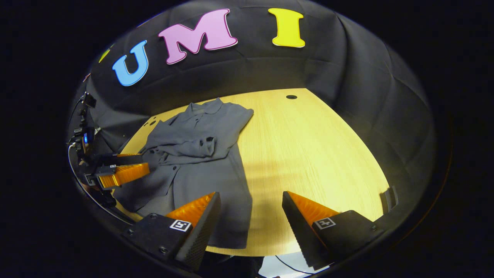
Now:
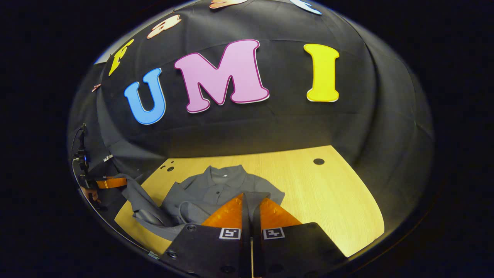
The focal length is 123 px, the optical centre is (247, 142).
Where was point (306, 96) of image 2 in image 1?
[271, 41]
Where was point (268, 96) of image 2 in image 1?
[236, 42]
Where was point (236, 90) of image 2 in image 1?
[208, 41]
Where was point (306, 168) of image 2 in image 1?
[279, 101]
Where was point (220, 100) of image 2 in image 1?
[195, 50]
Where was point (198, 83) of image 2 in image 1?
[177, 42]
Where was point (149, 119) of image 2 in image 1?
[133, 79]
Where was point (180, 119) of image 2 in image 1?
[160, 72]
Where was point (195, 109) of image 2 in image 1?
[173, 60]
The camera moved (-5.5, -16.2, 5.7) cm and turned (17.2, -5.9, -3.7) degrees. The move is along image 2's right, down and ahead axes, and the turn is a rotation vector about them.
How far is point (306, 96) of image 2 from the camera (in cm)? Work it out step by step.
In image 1: (271, 41)
Lens distortion: too large to triangulate
Depth by eye ≈ 43.2 cm
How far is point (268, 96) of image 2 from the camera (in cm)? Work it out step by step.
In image 1: (236, 42)
Lens distortion: too large to triangulate
Depth by eye ≈ 44.5 cm
